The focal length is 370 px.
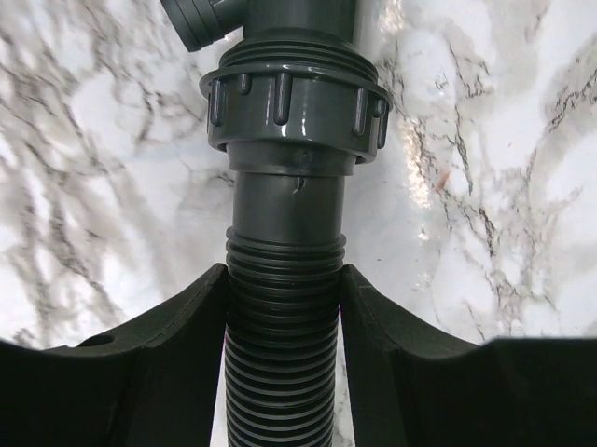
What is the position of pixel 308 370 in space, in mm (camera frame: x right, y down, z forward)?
(3, 50, 127)

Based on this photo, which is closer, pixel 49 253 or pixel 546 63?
pixel 546 63

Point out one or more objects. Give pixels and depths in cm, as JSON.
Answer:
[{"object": "hose", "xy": [284, 373], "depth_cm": 12.5}, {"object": "collar nut", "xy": [297, 112], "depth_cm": 10.4}]

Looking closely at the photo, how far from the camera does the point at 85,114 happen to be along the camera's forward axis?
7.36 inches

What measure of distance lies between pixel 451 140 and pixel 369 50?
6.2cm

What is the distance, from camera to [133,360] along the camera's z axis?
6.1 centimetres

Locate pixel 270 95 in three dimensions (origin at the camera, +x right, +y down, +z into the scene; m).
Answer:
(-0.009, -0.038, 0.104)

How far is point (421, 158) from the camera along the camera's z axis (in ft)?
0.638

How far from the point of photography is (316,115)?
0.105 meters

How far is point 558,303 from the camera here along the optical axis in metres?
0.219

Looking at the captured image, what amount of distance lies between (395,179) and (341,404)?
0.150 m

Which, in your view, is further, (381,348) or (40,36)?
(40,36)

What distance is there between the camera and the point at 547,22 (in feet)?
0.580

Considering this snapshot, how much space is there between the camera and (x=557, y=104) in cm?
18.7

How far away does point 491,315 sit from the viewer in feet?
0.723

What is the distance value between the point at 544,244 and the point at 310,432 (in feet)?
0.557

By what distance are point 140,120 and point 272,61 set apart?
114 millimetres
